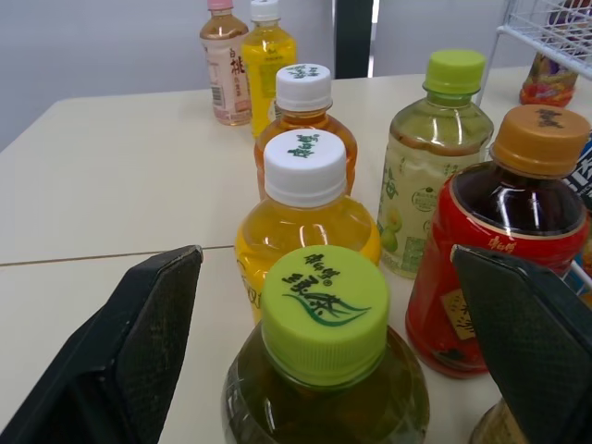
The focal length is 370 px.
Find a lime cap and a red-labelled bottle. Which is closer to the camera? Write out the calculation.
Lime cap: at (326, 295), depth ≈ 7.8 cm
Red-labelled bottle: at (511, 203), depth ≈ 14.9 cm
Compare the depths: 7.8 < 14.9
Closer: lime cap
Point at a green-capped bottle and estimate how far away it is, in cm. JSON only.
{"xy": [324, 374], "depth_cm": 7.4}
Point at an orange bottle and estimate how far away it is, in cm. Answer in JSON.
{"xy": [302, 85], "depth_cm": 18.6}
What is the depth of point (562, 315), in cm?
6.3
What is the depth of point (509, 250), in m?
0.15
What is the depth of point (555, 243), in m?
0.14
